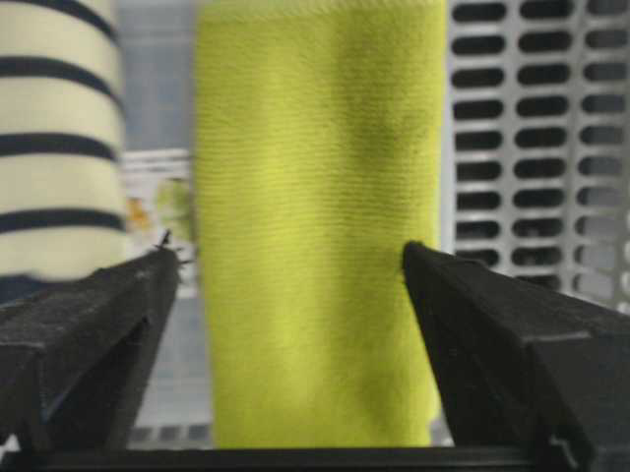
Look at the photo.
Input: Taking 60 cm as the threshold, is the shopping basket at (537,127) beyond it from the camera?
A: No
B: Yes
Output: A
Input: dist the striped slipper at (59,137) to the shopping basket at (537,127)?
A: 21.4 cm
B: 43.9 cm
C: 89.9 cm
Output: A
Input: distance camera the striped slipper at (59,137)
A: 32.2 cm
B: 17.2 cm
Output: B
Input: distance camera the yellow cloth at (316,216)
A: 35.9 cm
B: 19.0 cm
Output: B
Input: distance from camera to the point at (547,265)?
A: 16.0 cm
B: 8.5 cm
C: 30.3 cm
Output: C
